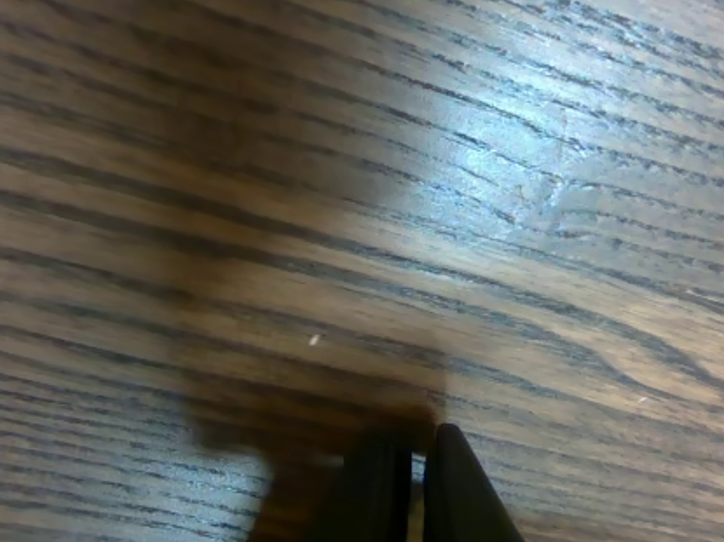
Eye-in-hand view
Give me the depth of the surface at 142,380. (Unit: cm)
9.6
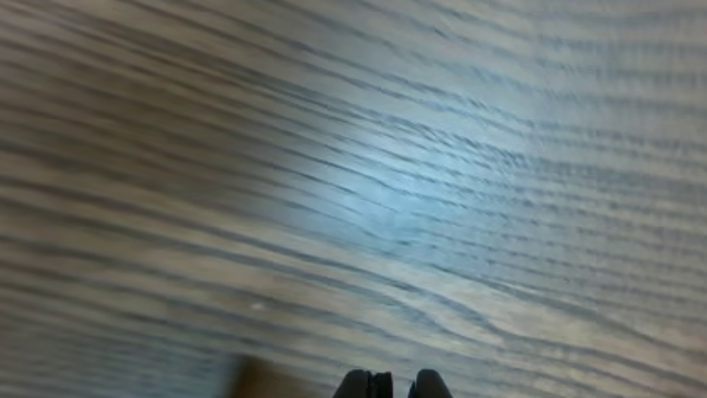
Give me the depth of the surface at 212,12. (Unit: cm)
14.9
